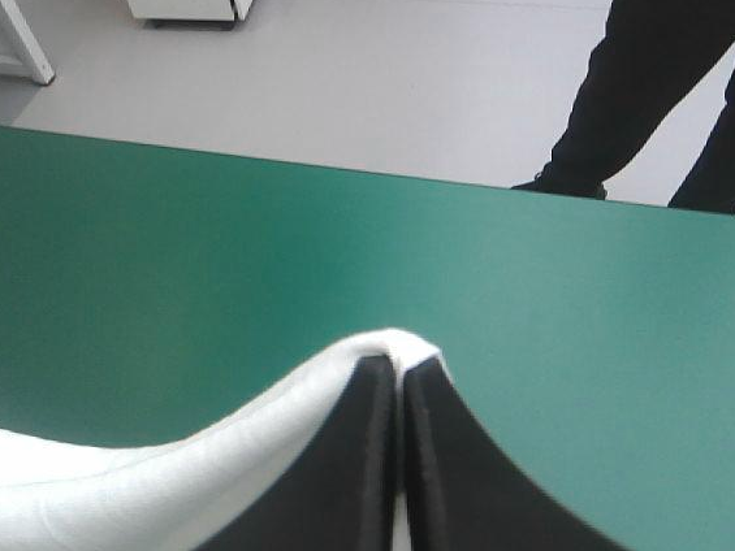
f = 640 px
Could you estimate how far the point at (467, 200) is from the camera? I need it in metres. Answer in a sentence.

The photo places the point at (467, 200) at a depth of 0.68 m.

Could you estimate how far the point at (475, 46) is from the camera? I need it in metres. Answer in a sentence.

The photo places the point at (475, 46) at a depth of 2.13 m.

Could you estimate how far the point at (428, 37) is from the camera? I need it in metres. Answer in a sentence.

The photo places the point at (428, 37) at a depth of 2.18 m.

